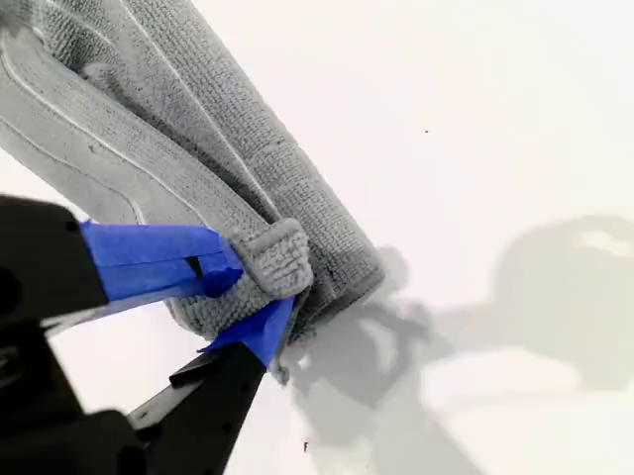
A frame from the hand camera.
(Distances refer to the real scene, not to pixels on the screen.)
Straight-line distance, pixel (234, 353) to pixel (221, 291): 0.026 metres.
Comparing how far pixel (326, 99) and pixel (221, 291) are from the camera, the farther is pixel (326, 99).
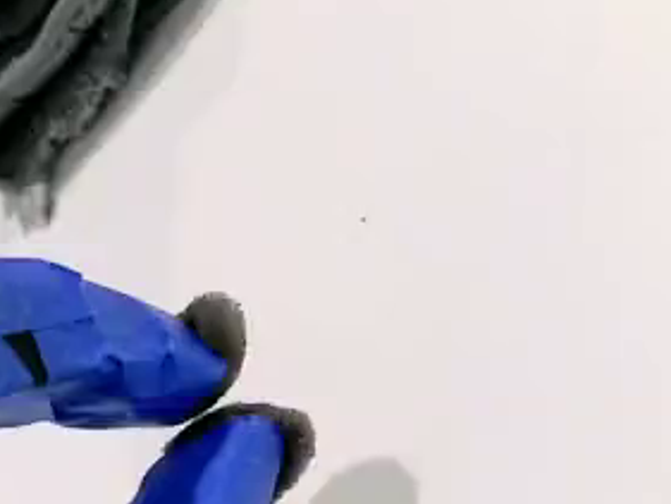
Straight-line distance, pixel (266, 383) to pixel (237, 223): 0.038 metres.
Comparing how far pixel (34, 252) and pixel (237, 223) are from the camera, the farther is pixel (34, 252).
